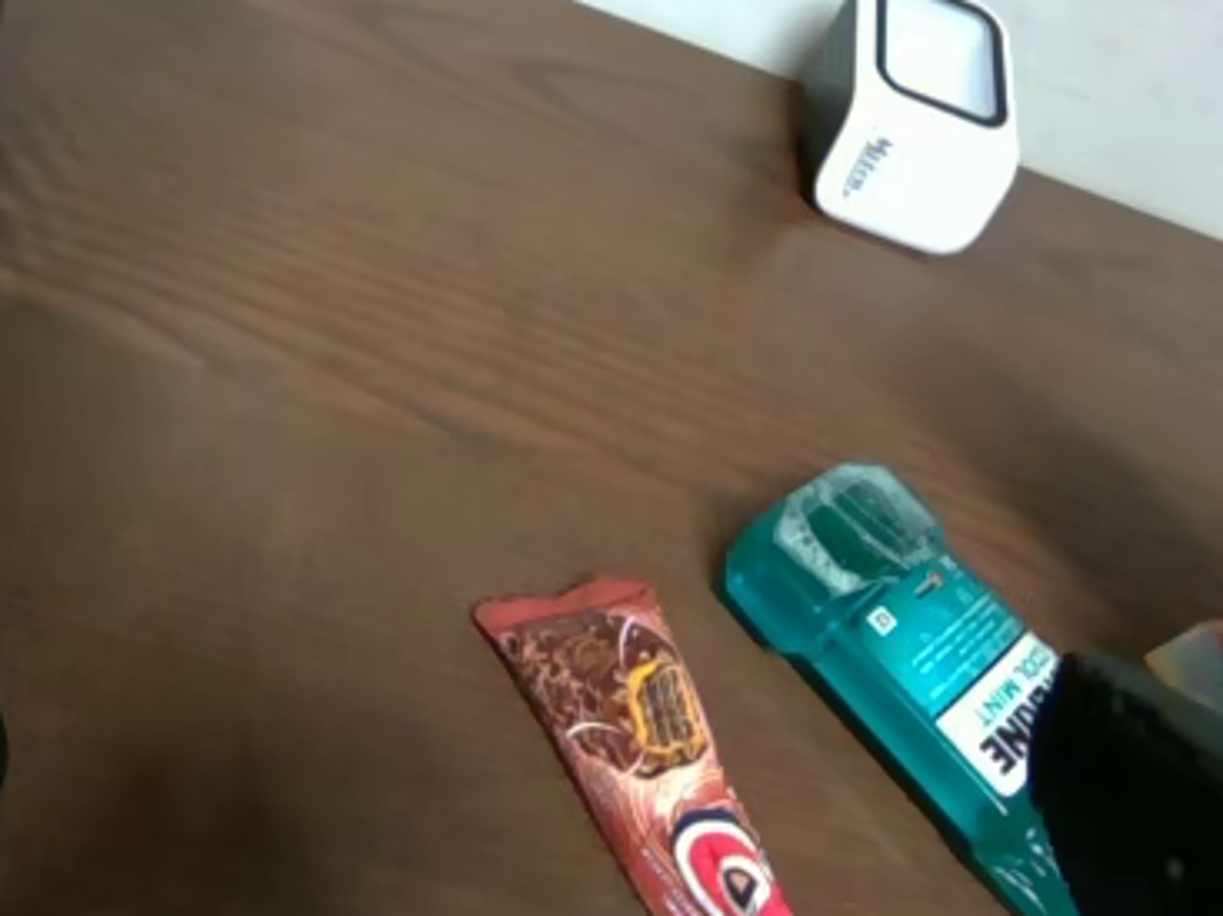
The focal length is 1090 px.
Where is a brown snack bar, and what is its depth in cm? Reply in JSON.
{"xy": [581, 641], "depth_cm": 28.0}
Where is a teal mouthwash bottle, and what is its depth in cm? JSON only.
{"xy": [854, 594], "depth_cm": 30.4}
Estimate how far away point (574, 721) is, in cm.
26.6
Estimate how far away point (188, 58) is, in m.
0.430
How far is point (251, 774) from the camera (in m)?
0.242
